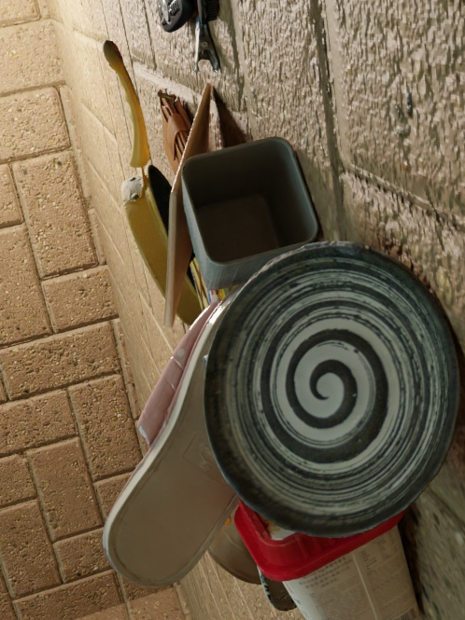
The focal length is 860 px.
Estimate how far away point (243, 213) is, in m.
0.657
